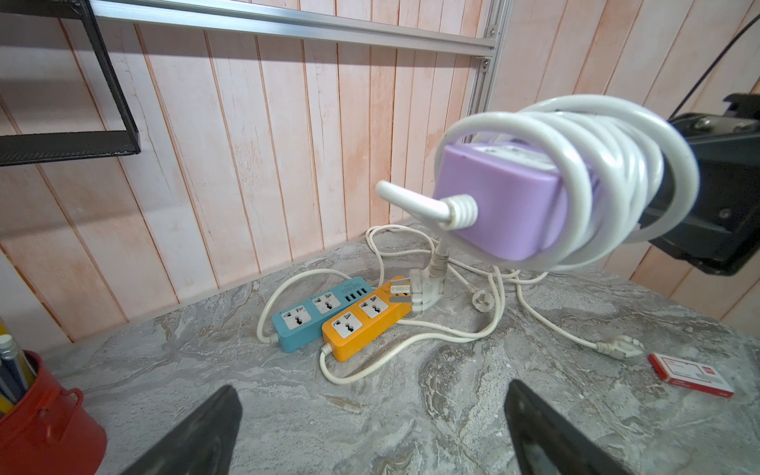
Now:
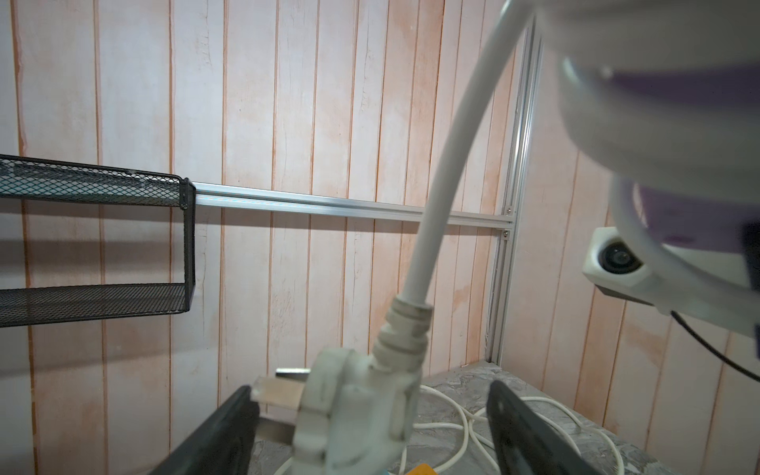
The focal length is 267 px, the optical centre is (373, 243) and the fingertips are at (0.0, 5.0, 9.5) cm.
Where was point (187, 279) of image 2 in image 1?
[126, 122]
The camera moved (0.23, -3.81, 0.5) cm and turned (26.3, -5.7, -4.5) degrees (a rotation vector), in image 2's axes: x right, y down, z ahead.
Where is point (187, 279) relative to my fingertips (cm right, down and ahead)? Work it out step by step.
Same point in image 1: (126, 122)
Lens distortion: small, but non-square pixels can throw off triangulation
Depth by eye: about 27.0 cm
Right of the camera: about -18.8 cm
Down from the camera: about 3.4 cm
From the fingertips = (right, down, depth) - fingertips = (-18.8, 3.4, 27.0) - (0.0, 5.0, 9.5) = (-18.8, -1.6, 17.5) cm
Is that point where the fingertips would close? no
